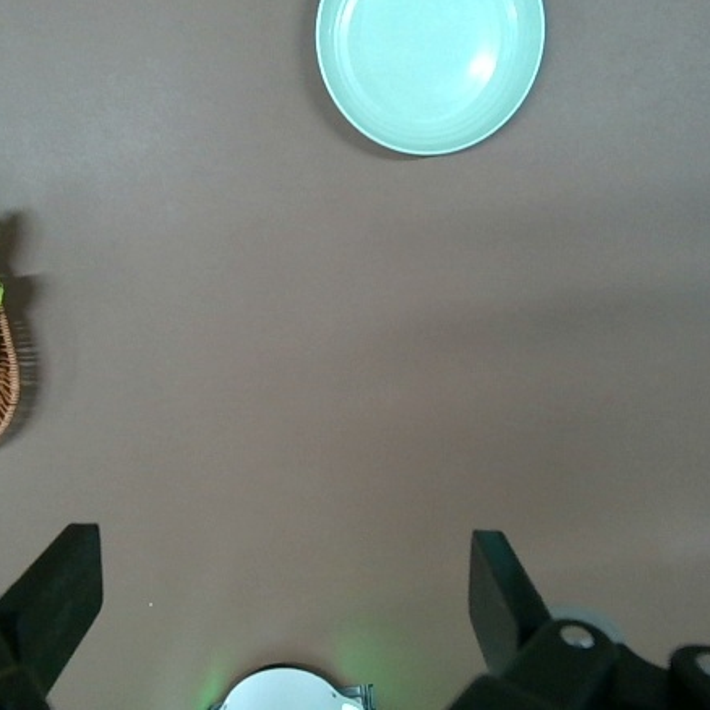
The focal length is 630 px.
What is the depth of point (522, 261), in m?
0.61
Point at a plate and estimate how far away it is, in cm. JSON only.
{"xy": [431, 36], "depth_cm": 55.9}
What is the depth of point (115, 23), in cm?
54.9
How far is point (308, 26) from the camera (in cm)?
55.6
